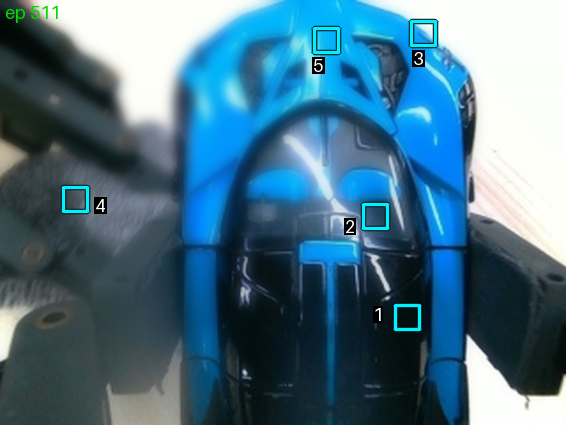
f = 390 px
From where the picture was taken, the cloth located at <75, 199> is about 11.9 cm away.
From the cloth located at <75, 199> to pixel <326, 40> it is 9.0 cm.
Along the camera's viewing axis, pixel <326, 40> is 7.8 cm out.
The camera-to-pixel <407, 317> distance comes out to 7.3 cm.
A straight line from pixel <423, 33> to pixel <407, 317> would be 5.8 cm long.
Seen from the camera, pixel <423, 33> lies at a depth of 8.0 cm.
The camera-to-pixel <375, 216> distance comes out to 7.2 cm.
